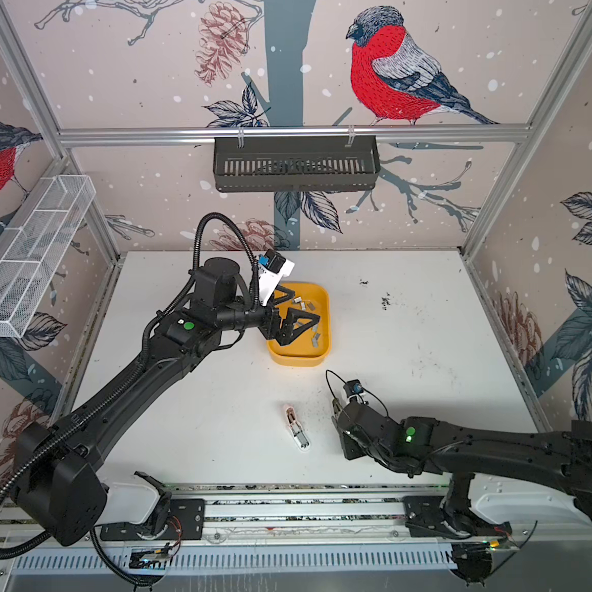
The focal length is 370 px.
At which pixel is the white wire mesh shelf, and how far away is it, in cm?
(30, 247), 81.5 cm
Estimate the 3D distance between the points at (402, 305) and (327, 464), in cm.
50.3
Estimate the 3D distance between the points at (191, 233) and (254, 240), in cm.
20.9
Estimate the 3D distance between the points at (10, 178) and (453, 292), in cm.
120.0
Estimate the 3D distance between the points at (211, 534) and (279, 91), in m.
0.986
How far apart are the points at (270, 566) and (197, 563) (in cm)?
14.0
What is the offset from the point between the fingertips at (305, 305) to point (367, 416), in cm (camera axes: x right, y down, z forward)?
10.0, 18.8, -7.1
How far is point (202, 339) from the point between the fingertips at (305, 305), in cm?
23.8
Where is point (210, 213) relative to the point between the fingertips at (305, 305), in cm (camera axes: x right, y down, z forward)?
-16.2, -15.2, -13.7
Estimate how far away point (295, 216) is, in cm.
117.8
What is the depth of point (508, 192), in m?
1.064
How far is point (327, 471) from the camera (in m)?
0.814
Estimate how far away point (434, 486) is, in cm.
80.4
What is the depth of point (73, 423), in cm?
43.2
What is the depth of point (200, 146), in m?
0.998
